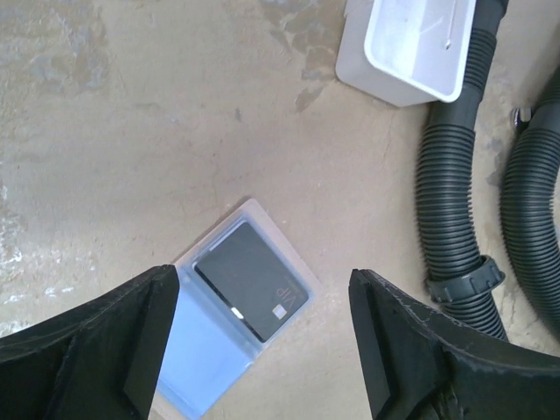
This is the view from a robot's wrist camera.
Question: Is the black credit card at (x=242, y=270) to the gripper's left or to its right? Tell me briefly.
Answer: Relative to the gripper, the black credit card at (x=242, y=270) is on the left.

